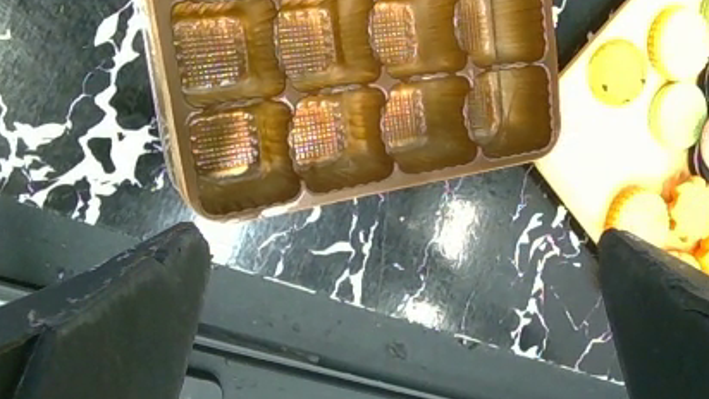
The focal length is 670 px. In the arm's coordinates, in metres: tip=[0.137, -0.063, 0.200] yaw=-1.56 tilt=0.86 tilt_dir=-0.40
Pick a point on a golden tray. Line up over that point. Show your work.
Golden tray: pixel (234, 145)
Spot straight below the gripper: (248, 164)
Gap right in the image: about -0.006 m
Gap up in the image: about 0.009 m
Image right, in the arm's axes = (cos(yaw), sin(yaw)) = (cos(-1.56), sin(-1.56)) = (0.011, -1.000)
Image up, in the arm's axes = (-sin(yaw), cos(yaw)) = (1.000, 0.011)
Move = gap right * image right + gap up * image up = -0.006 * (0.011, -1.000) + 0.009 * (1.000, 0.011) = (0.009, 0.006) m
New position = tip + move = (0.137, -0.063) + (0.009, 0.006) = (0.146, -0.057) m
Length of the move = sqrt(0.009^2 + 0.006^2) = 0.011 m
Lined up before moving (within 0.02 m)? 0.011 < 0.02, so yes
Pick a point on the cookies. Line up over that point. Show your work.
Cookies: pixel (672, 92)
Spot straight below the gripper: (248, 164)
Gap right in the image: about 0.268 m
Gap up in the image: about 0.036 m
Image right, in the arm's axes = (cos(yaw), sin(yaw)) = (cos(-1.56), sin(-1.56)) = (0.011, -1.000)
Image up, in the arm's axes = (-sin(yaw), cos(yaw)) = (1.000, 0.011)
Move = gap right * image right + gap up * image up = 0.268 * (0.011, -1.000) + 0.036 * (1.000, 0.011) = (0.039, -0.268) m
New position = tip + move = (0.137, -0.063) + (0.039, -0.268) = (0.176, -0.331) m
Length of the move = sqrt(0.039^2 + (-0.268)^2) = 0.271 m
Lined up before moving (within 0.02 m)? 0.271 >= 0.02, so no
